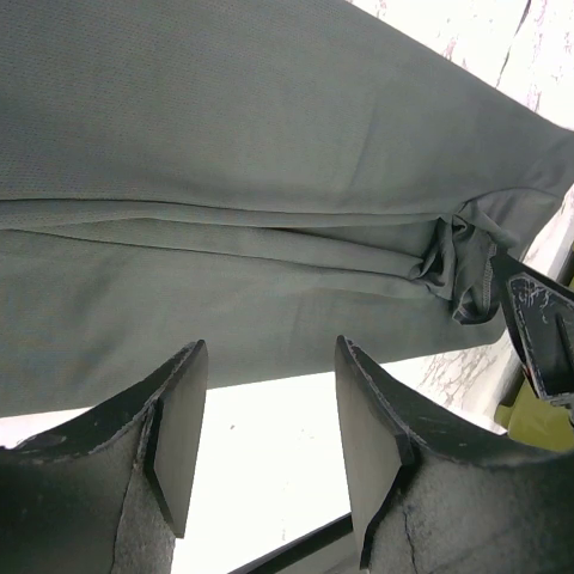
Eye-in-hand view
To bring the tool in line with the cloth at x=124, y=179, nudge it left.
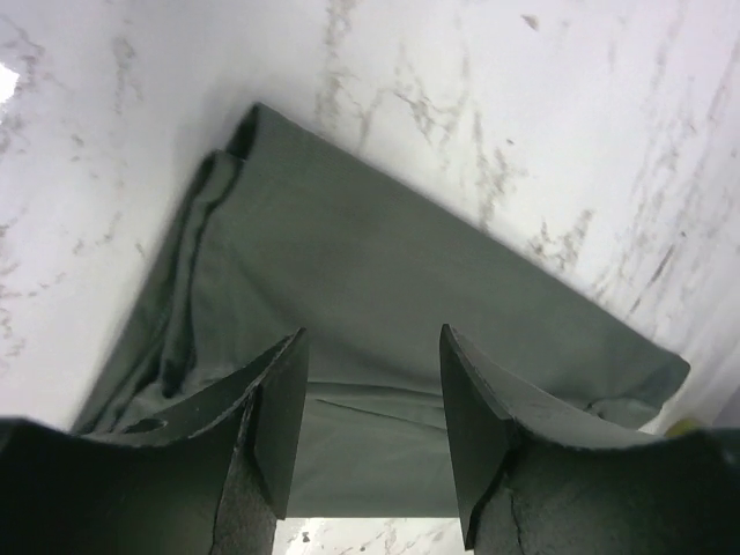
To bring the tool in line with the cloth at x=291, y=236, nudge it left.
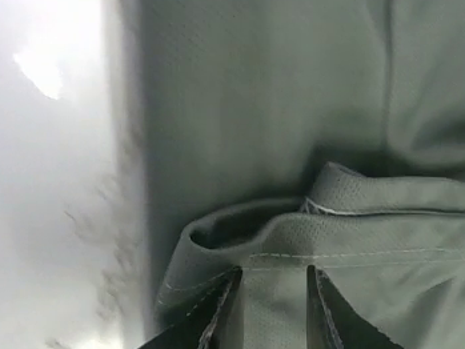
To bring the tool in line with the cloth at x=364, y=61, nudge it right.
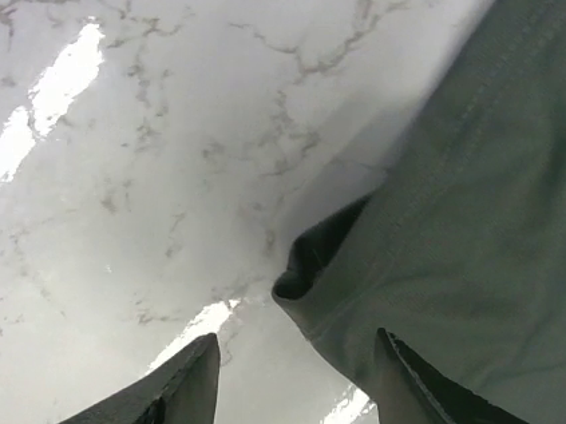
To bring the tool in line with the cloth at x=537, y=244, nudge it right.
